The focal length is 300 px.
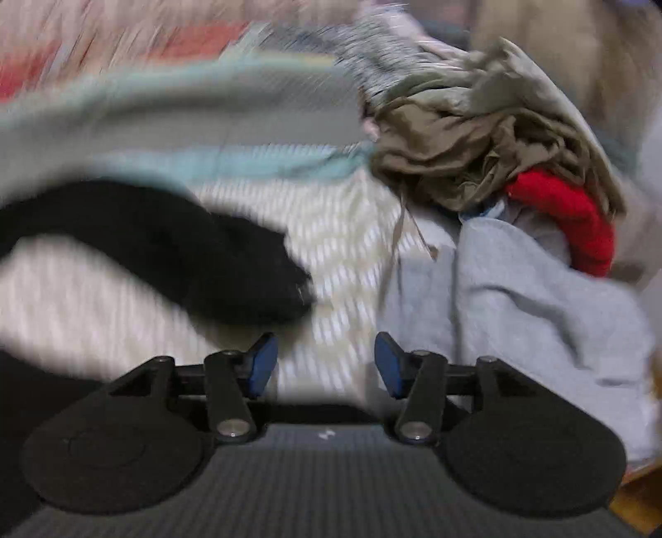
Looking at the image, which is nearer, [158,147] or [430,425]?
[430,425]

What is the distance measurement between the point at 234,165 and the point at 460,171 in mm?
297

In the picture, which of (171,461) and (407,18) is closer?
(171,461)

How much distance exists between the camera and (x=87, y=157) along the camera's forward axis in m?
0.42

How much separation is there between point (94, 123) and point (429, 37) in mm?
861

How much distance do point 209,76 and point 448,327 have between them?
1.746ft

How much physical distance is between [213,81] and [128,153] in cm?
19.1

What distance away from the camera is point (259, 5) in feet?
2.95

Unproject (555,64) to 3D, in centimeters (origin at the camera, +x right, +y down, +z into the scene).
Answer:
(39.2, -34.5, 33.0)

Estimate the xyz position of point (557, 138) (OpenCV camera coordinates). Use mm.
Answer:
(190, -105, 184)

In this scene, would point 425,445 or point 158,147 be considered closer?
point 425,445

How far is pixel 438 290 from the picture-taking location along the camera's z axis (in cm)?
20.7

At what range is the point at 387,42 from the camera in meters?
0.66

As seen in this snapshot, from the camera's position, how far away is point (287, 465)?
4.6cm

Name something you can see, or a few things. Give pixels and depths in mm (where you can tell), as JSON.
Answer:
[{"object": "black pants", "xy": [174, 253]}, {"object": "olive garment", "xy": [476, 157], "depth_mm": 231}]

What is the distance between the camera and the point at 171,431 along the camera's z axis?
0.05 meters

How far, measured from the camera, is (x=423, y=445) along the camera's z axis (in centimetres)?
5.2

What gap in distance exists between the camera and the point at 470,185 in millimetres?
236
